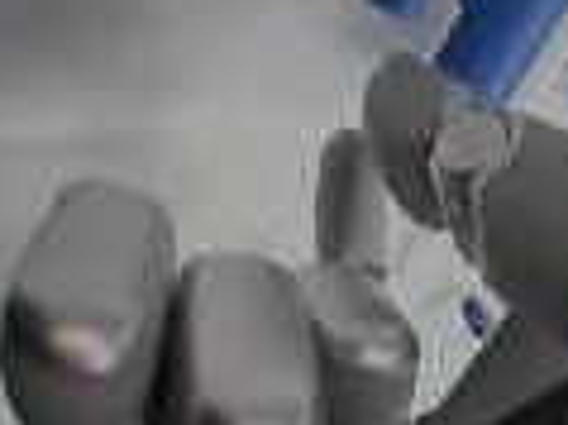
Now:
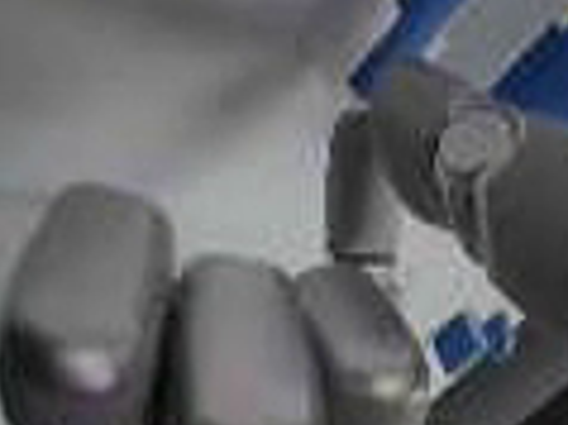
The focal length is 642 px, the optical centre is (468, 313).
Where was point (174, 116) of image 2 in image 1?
[203, 47]
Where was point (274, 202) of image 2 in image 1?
[307, 118]
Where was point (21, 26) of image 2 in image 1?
out of view
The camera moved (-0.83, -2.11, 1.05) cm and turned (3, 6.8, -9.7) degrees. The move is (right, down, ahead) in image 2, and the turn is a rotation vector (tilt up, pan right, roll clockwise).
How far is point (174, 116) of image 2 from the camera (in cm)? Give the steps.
Match in image 1: (203, 47)
Lens distortion: too large to triangulate
Depth ≈ 12.0 cm
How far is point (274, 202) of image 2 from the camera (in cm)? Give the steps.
Match in image 1: (307, 118)
Lens distortion: too large to triangulate
Depth ≈ 16.2 cm
